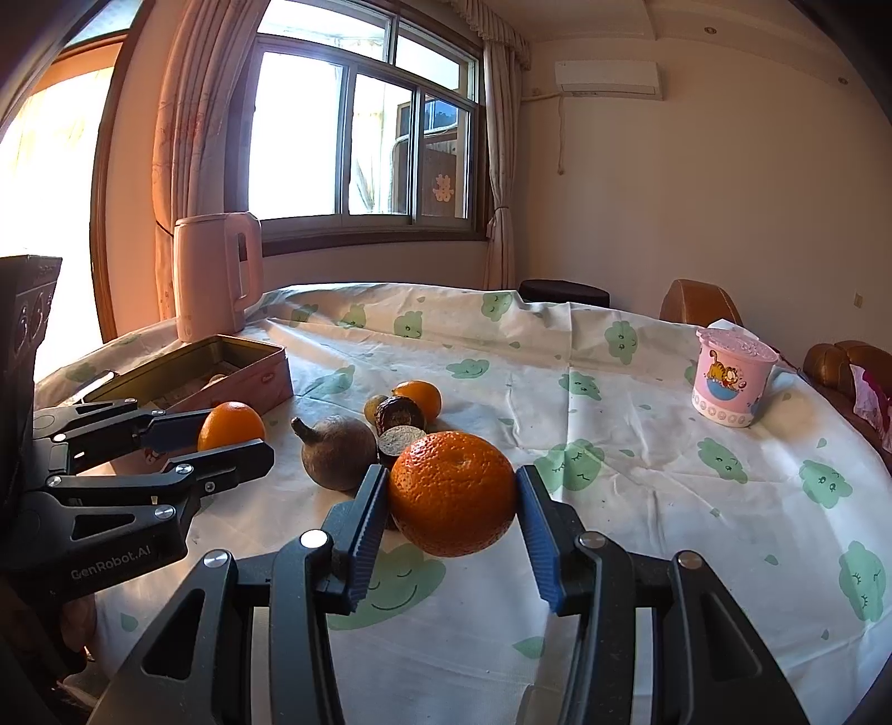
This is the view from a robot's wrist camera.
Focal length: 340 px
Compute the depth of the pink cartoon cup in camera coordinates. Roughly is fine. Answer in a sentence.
Measured from the camera, the pink cartoon cup is 0.25 m away.
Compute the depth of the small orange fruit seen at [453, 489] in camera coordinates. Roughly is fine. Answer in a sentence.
Measured from the camera, the small orange fruit seen at [453, 489] is 0.10 m away.
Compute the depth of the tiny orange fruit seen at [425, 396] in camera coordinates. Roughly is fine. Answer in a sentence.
Measured from the camera, the tiny orange fruit seen at [425, 396] is 0.27 m away.
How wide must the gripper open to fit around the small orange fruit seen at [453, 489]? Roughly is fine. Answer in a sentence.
The small orange fruit seen at [453, 489] is roughly 0.04 m across.
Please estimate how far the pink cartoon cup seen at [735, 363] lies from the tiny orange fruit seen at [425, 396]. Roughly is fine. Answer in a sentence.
The pink cartoon cup seen at [735, 363] and the tiny orange fruit seen at [425, 396] are 0.30 m apart.
